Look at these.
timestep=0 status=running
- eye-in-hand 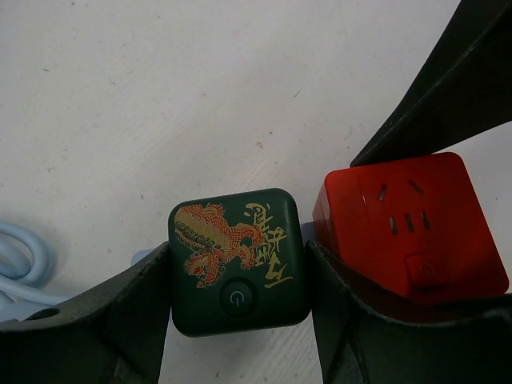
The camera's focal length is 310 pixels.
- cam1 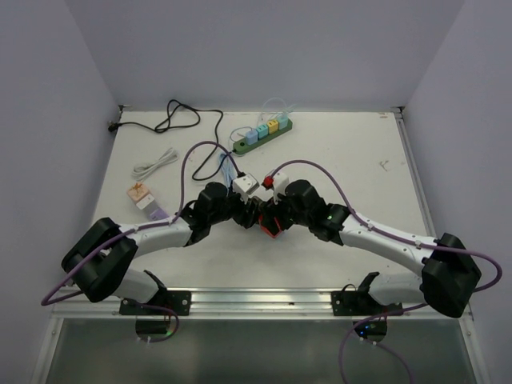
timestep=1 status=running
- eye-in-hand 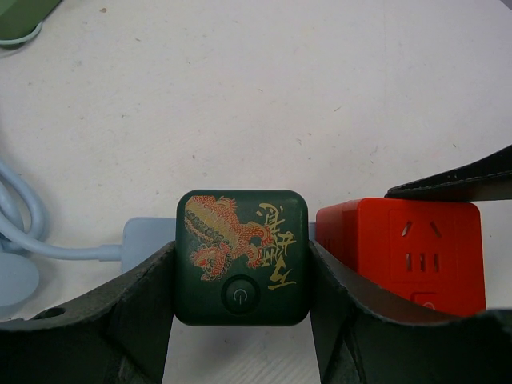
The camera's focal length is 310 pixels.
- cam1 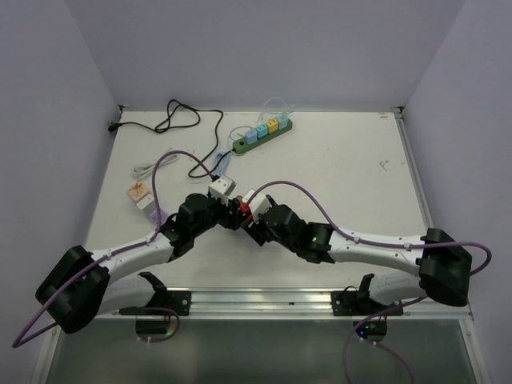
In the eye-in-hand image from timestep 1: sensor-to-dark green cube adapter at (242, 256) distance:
12.7 cm.
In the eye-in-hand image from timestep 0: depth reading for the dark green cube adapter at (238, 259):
12.3 cm.
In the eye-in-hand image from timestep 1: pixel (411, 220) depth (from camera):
13.2 cm.
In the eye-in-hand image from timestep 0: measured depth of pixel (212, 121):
26.0 cm.
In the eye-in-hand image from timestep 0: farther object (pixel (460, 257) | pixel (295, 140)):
Pixel (295, 140).
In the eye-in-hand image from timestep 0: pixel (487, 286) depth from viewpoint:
11.2 cm.
